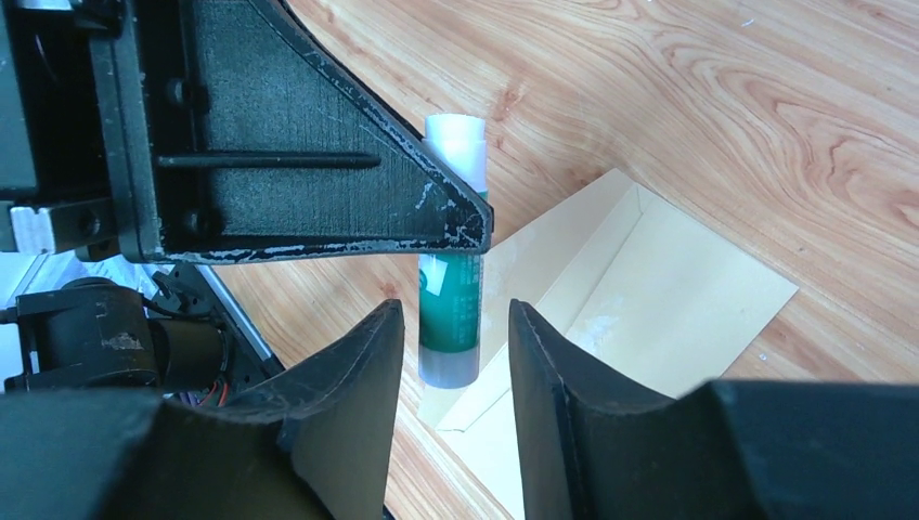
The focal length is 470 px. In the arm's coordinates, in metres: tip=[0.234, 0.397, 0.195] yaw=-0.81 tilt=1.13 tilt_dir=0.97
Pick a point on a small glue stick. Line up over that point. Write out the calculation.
Small glue stick: at (454, 132)
Spot straight below the gripper: (436, 313)
Error right in the picture ≈ 0.020 m
Error up in the picture ≈ 0.044 m
Picture right, in the arm's axes = (cos(yaw), sin(yaw)) = (cos(-0.81), sin(-0.81)) = (0.689, -0.724)
Picture up, in the arm's axes = (-sin(yaw), cos(yaw)) = (0.724, 0.689)
Move = error right × picture right + error up × picture up = 0.020 × (0.689, -0.724) + 0.044 × (0.724, 0.689) = (0.046, 0.016) m
Goal = tip + move = (0.234, 0.397) + (0.046, 0.016) = (0.280, 0.413) m
Distance to move = √(0.046² + 0.016²) = 0.049 m
Lined up already (within 0.02 m)? 0.049 ≥ 0.02, so no
